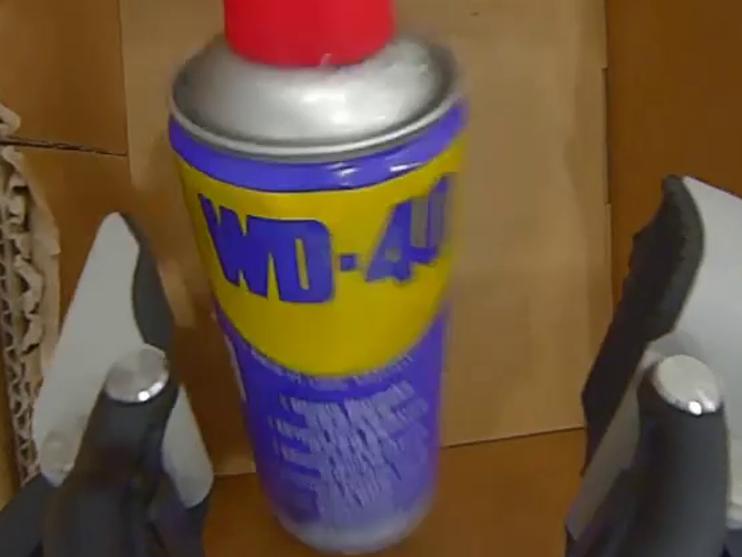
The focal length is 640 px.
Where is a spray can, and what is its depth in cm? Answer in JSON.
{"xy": [314, 130], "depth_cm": 11.0}
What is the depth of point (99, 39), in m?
0.207
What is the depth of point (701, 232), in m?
0.094
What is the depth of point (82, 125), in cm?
16.9
